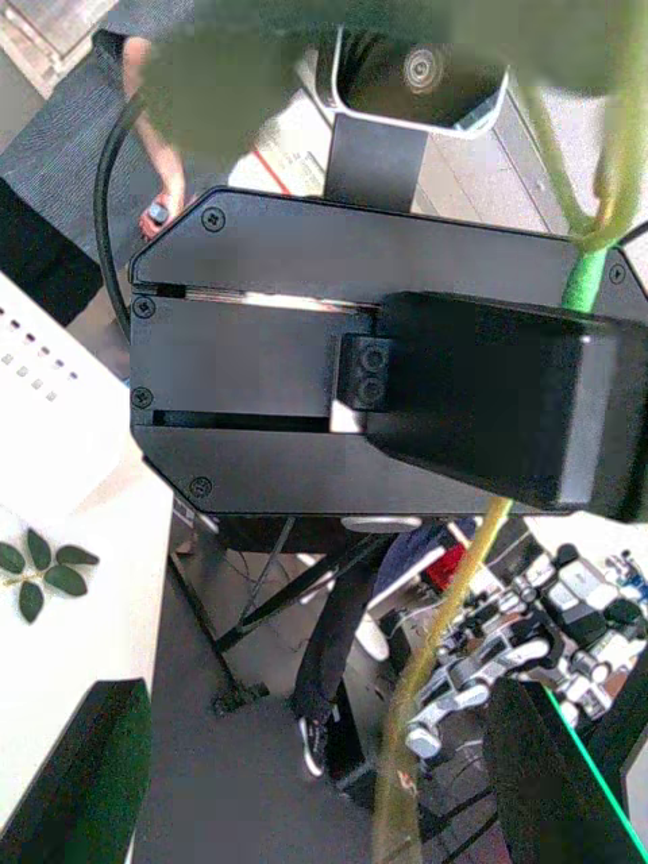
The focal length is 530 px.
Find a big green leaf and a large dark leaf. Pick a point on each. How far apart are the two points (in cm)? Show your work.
Big green leaf: at (39, 550), depth ~ 57.3 cm
Large dark leaf: at (61, 577), depth ~ 56.9 cm
Offset in the image plane ~ 3.8 cm
Depth offset = 57.3 - 56.9 = 0.4 cm
Total distance = sqrt(offset in the image plane**2 + depth offset**2) = sqrt(3.8**2 + 0.4**2) = 3.8 cm
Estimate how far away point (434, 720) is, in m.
2.387
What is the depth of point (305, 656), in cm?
217.7
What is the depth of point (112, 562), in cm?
67.0
